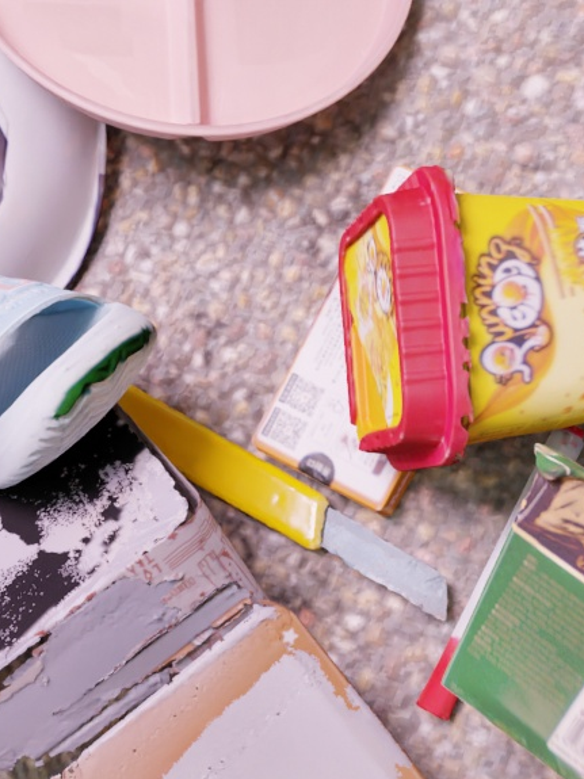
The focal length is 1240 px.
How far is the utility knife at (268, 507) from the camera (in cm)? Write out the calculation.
Opposite edges: (120, 405), (448, 592)
Physical span parallel to the image plane ≈ 18.5 cm
Span in pixels = √((448 - 120)² + (592 - 405)²) = 378 px
Distance from the camera = focal length × physical span / span in pixels = 1240 × 18.5 / 378 = 60.7 cm
